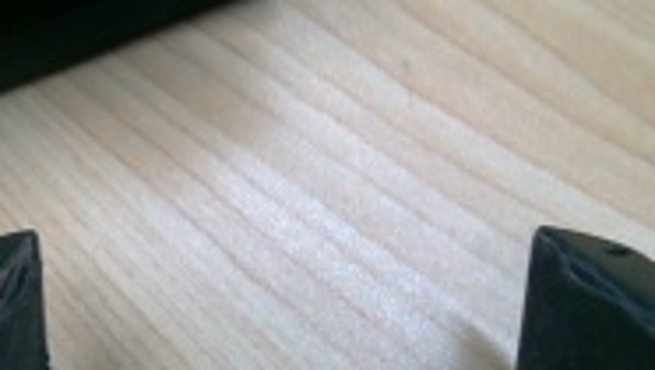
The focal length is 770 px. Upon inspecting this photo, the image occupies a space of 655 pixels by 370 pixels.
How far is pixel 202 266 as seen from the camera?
0.376ft

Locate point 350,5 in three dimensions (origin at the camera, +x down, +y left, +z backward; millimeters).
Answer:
(-33, -4, -146)

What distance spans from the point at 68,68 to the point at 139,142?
21mm

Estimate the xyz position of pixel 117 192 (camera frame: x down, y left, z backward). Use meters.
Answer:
(0.001, 0.034, -0.120)

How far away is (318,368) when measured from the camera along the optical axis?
109 millimetres

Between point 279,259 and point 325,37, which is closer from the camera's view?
point 279,259

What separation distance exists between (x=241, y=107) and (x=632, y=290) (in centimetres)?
7.2

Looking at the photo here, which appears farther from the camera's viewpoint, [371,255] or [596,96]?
[596,96]

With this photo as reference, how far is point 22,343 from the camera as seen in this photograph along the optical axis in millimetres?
76

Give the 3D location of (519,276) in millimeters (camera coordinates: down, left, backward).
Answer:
(14, -28, -120)

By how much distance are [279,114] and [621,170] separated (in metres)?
0.057

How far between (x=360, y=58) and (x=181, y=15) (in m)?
0.033

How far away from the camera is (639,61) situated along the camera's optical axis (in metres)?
0.146

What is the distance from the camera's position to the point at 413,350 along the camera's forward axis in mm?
112

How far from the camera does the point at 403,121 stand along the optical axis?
133mm

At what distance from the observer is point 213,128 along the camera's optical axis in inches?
5.04

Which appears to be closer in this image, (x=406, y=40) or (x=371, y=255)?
(x=371, y=255)

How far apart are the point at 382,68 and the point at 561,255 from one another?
0.059 metres

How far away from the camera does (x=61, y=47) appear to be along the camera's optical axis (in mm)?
130

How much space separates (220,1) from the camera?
14.2 centimetres
